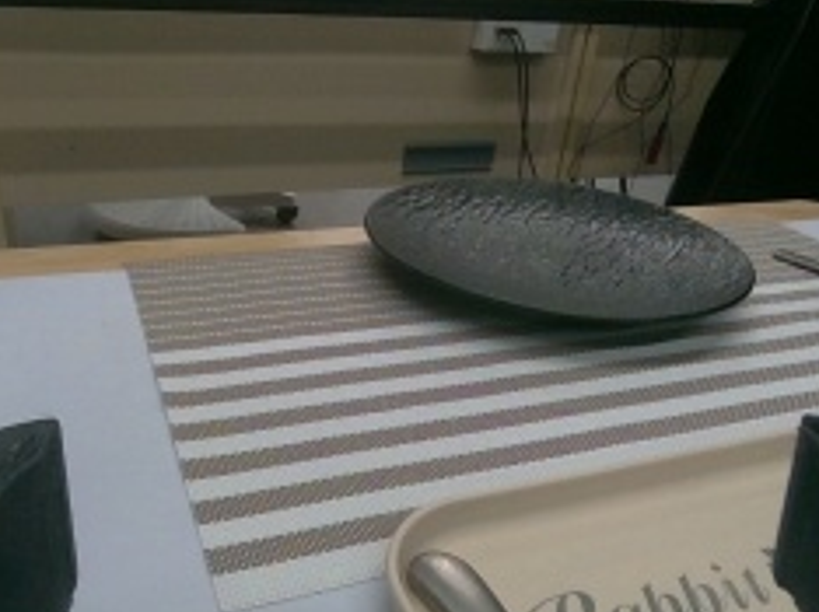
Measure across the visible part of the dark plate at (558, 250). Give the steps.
Real size ≈ 20.0 cm
Edge pixels: (370, 211), (751, 287)
Size in pixels = √((751 - 370)² + (287 - 211)²) = 389 px
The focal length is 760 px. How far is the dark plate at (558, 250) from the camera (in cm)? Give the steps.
Distance = focal length · real size / size in pixels = 760 · 20.0 / 389 = 39.1 cm
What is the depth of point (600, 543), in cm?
23.6
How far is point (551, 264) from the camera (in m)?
0.418
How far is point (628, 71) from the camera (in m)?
1.576
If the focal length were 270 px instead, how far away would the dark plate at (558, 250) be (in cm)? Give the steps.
Distance = focal length · real size / size in pixels = 270 · 20.0 / 389 = 13.9 cm
